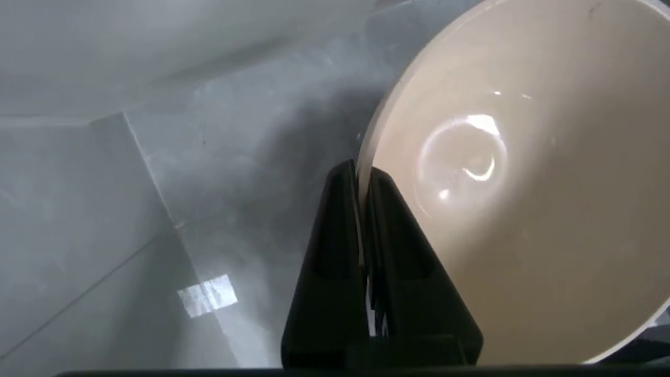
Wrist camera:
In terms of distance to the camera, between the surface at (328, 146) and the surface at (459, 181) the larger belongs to the surface at (328, 146).
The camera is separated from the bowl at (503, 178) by 18.6 cm.
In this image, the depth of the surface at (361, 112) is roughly 61.2 cm.
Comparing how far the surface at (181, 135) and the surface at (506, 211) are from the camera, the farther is the surface at (181, 135).
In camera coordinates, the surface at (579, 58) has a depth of 15.1 cm.
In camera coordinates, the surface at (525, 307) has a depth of 17.1 cm.
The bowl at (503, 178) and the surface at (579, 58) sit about 6.5 cm from each other.
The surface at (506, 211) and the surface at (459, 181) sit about 3.4 cm from each other.
